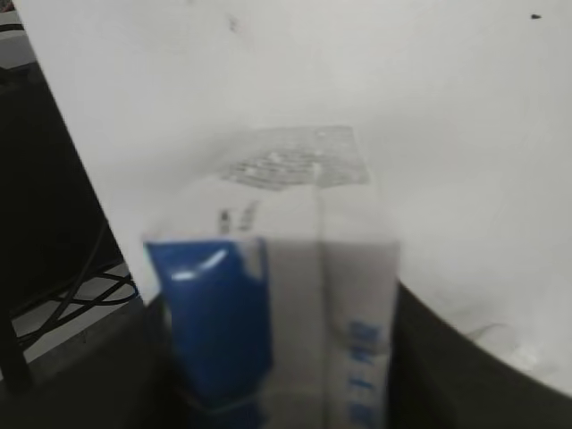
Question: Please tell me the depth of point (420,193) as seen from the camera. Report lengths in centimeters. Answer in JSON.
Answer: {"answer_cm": 17.2}

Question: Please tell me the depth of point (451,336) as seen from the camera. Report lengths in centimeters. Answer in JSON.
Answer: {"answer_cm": 8.0}

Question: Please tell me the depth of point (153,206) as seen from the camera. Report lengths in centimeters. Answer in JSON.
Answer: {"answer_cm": 18.2}

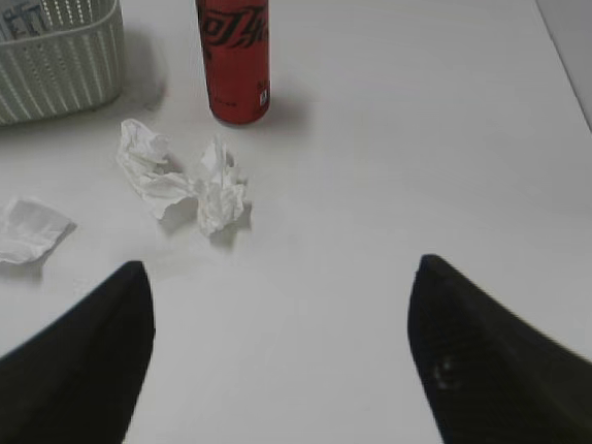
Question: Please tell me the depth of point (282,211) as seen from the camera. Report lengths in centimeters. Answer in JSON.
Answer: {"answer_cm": 42.6}

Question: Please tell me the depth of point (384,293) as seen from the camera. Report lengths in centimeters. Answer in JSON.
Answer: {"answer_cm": 38.8}

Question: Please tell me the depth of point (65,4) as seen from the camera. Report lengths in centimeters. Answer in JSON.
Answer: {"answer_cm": 51.1}

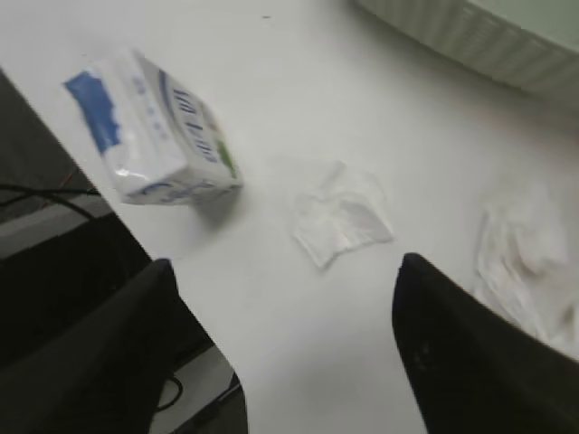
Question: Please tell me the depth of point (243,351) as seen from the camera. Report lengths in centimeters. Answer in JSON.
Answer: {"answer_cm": 30.7}

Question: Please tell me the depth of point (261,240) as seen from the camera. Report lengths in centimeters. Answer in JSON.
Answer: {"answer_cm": 31.0}

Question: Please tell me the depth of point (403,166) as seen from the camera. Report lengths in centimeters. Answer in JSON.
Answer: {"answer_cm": 30.1}

